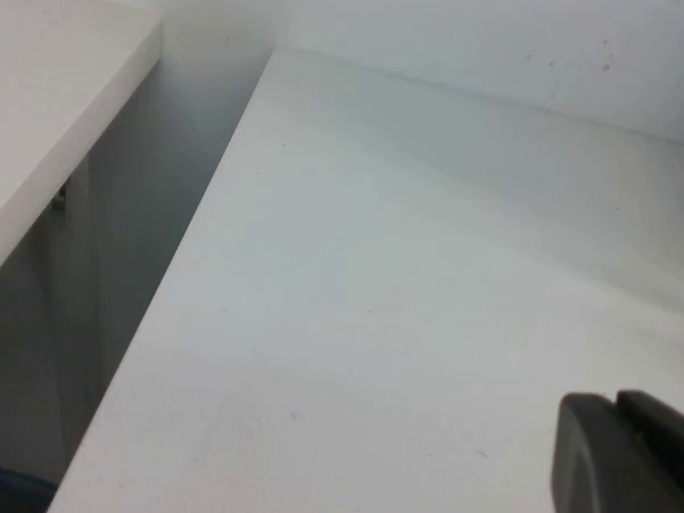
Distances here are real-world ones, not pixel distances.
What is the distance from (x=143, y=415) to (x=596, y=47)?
464 mm

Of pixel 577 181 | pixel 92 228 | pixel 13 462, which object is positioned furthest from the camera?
pixel 13 462

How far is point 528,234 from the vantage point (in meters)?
0.448

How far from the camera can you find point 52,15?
0.563 meters

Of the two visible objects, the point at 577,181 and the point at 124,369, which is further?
the point at 577,181

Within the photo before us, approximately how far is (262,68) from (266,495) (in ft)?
1.435

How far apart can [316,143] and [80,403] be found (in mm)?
575

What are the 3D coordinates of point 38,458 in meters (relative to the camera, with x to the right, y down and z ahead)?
(-0.431, 0.288, 0.980)

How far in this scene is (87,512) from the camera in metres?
0.246

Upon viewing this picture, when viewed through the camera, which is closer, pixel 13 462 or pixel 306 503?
pixel 306 503

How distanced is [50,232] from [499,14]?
47.7 cm

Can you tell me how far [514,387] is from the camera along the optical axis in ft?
1.110

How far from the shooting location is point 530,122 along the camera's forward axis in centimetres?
58.3

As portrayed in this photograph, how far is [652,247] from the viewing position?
0.467m

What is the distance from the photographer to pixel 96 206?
29.25 inches

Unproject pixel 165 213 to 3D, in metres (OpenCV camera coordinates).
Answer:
(-0.188, -0.046, 0.736)

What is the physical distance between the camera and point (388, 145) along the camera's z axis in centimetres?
50.5

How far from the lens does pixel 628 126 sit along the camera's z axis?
0.602 metres

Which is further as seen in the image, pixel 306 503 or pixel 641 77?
pixel 641 77

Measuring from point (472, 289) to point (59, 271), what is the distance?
1.672 ft

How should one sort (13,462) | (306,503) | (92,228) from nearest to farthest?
(306,503), (92,228), (13,462)

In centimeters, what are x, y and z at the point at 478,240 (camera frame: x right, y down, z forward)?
(8.6, -1.0, 43.2)

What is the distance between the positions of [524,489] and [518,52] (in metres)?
0.395
